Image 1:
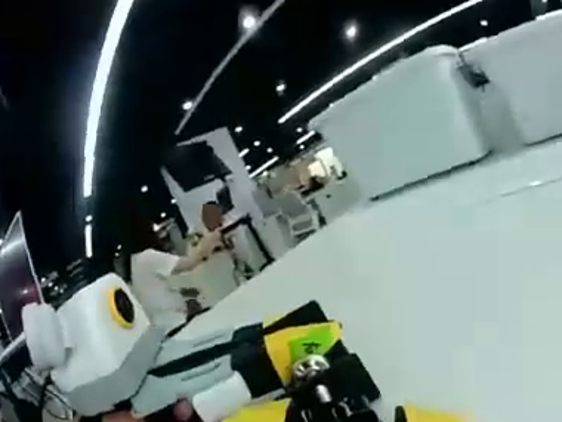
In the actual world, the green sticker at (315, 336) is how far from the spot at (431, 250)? 179 mm
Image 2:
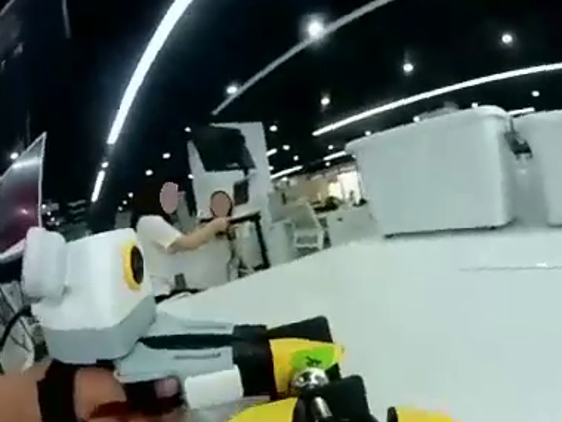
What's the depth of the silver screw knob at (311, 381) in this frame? 139 mm
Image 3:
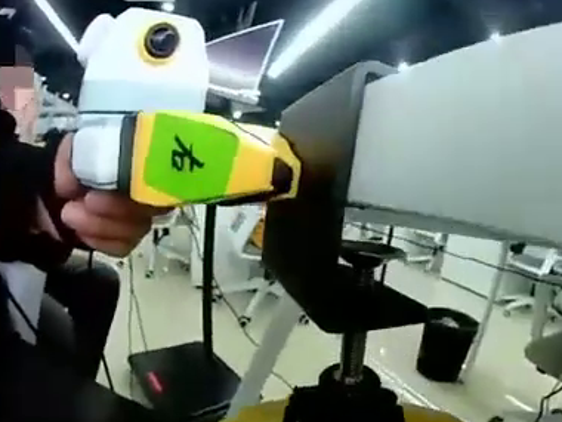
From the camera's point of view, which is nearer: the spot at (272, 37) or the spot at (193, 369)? The spot at (272, 37)
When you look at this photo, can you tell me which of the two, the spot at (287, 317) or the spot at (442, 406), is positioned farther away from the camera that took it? The spot at (442, 406)
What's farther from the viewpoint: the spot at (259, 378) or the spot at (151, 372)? The spot at (151, 372)
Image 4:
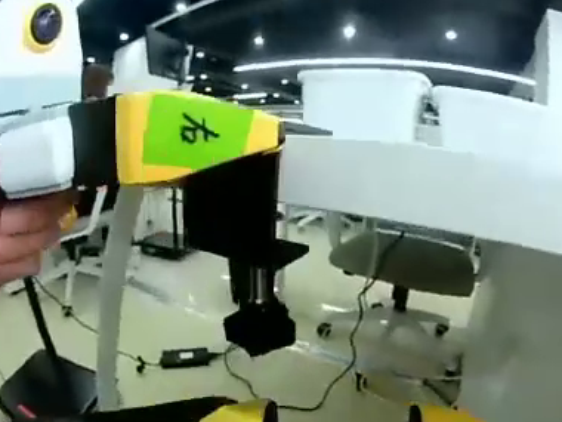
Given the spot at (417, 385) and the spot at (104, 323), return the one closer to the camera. The spot at (104, 323)
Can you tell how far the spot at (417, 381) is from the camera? 926 mm
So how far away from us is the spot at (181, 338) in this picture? 1195 mm
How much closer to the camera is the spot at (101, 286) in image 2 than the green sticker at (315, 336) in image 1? 32 mm
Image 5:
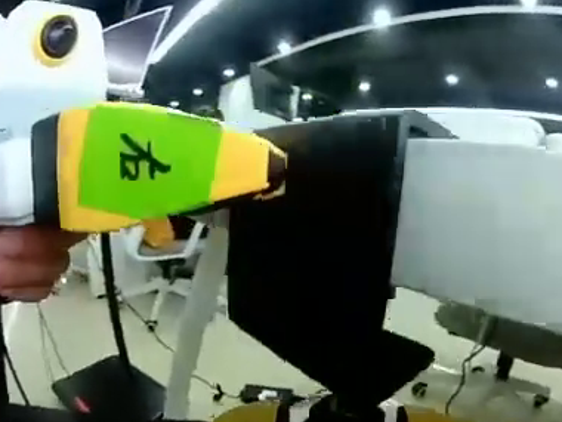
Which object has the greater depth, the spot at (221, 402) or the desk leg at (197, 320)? The spot at (221, 402)
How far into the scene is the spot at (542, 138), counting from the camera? 653 mm
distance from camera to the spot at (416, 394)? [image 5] 956 mm
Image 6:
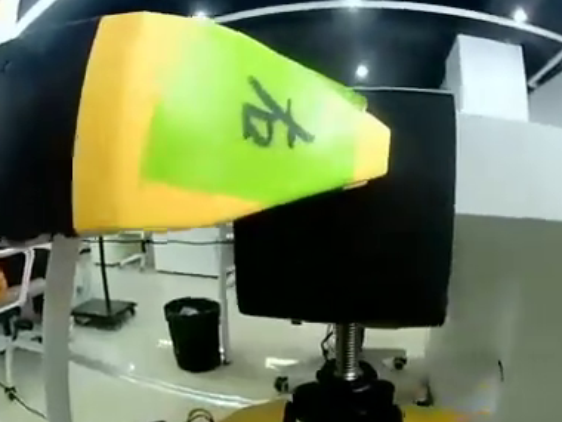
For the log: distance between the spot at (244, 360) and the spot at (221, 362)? 116 mm
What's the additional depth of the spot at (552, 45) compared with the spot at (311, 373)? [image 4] 785 mm
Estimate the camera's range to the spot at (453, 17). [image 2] 2790 mm
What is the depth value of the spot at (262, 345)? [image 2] 164 mm
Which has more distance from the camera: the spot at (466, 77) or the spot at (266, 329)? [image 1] The spot at (466, 77)
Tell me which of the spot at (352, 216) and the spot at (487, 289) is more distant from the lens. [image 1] The spot at (352, 216)
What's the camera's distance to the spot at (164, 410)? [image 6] 928 mm
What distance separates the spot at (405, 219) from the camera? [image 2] 764 mm
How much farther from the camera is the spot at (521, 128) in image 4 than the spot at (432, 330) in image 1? 512 mm
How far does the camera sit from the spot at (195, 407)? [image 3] 775 mm
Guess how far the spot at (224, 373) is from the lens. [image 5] 1111 mm
